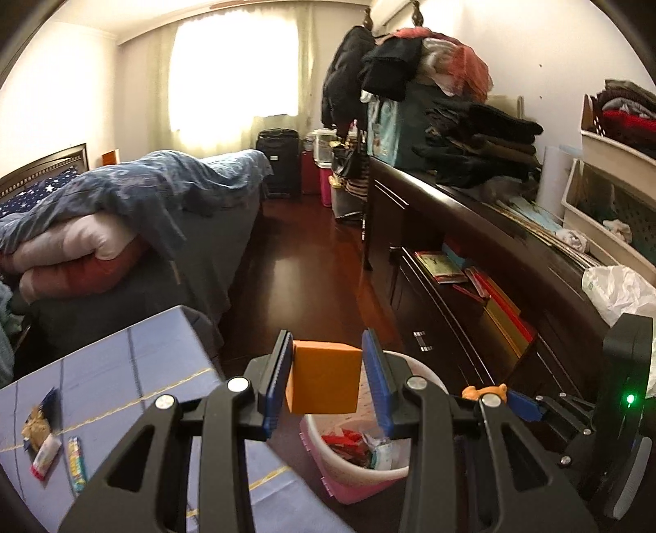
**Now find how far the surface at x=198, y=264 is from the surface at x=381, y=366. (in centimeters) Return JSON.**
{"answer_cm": 70.4}

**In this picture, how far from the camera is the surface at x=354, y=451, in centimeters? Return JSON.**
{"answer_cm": 41.7}

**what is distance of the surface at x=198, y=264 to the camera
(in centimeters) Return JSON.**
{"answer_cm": 66.1}

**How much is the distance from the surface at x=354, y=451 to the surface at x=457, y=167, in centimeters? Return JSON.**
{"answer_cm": 67.1}

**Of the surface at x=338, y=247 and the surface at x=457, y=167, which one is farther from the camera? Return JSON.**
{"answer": "surface at x=338, y=247"}

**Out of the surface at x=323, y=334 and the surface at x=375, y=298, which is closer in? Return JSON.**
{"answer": "surface at x=323, y=334"}

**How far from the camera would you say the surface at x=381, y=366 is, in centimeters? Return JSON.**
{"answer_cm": 8.4}

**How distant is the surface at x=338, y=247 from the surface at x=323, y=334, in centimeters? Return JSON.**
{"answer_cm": 79.3}

